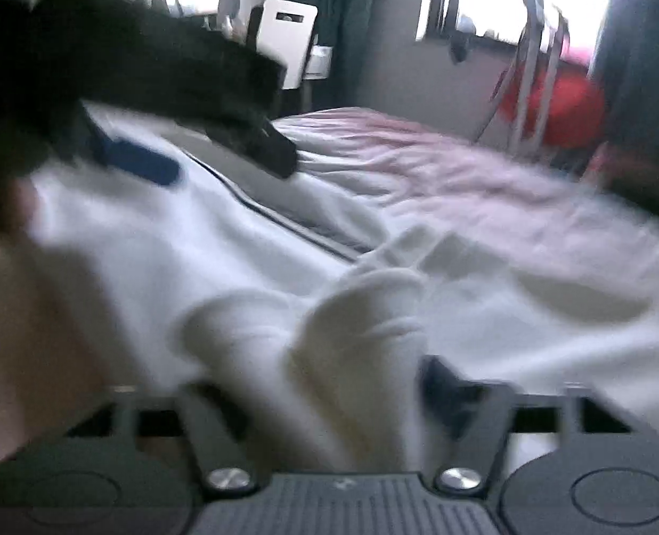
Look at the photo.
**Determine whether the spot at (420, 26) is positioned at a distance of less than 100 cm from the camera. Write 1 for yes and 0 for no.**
0

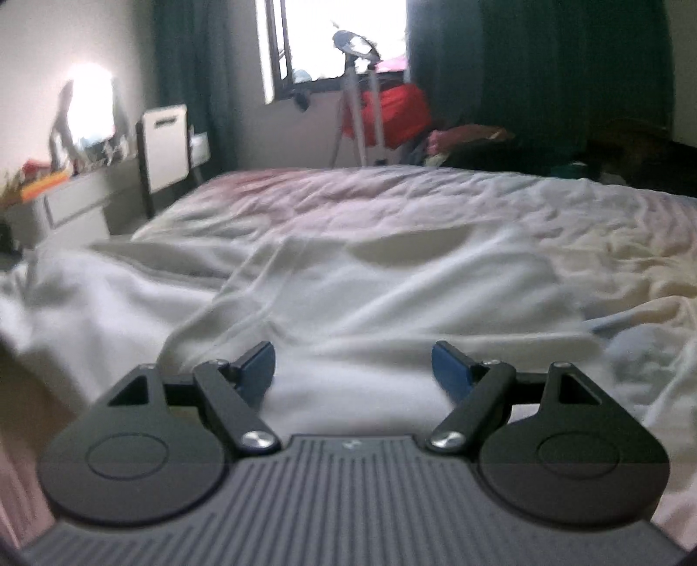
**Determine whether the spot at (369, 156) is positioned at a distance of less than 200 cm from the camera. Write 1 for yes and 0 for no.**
1

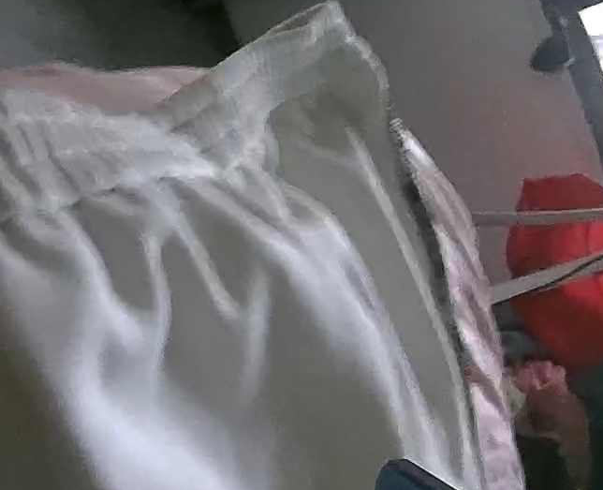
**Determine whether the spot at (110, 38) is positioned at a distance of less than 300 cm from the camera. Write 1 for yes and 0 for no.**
1

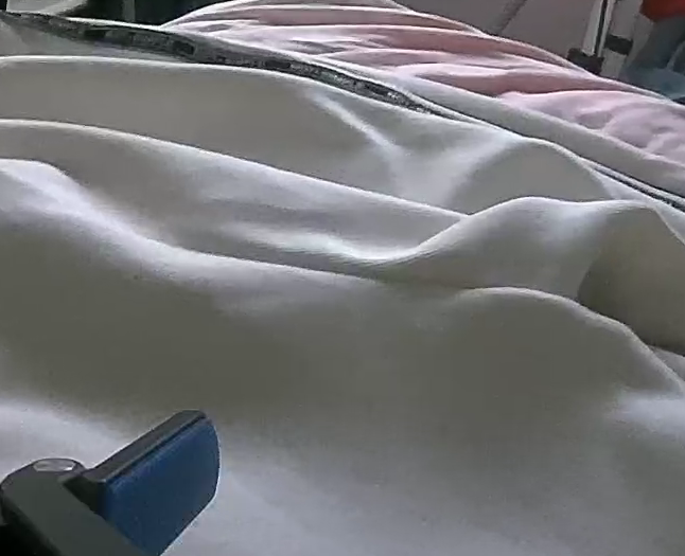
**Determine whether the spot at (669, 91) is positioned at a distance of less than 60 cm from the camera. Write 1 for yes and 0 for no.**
0

